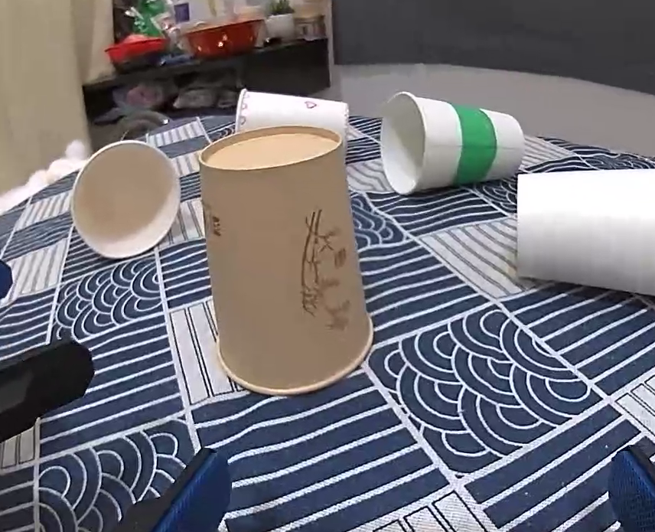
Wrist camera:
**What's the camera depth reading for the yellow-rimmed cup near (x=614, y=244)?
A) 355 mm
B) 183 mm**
B) 183 mm

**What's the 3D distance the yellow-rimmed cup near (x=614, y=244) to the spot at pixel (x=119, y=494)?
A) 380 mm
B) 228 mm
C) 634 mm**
B) 228 mm

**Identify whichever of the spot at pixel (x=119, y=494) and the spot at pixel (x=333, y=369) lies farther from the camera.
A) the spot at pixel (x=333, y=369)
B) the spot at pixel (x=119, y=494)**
A) the spot at pixel (x=333, y=369)

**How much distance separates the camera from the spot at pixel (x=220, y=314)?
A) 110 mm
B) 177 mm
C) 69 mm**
B) 177 mm

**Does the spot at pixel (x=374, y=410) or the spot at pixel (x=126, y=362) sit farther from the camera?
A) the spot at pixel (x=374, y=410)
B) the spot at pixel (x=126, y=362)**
B) the spot at pixel (x=126, y=362)

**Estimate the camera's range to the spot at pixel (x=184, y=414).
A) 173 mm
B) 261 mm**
A) 173 mm

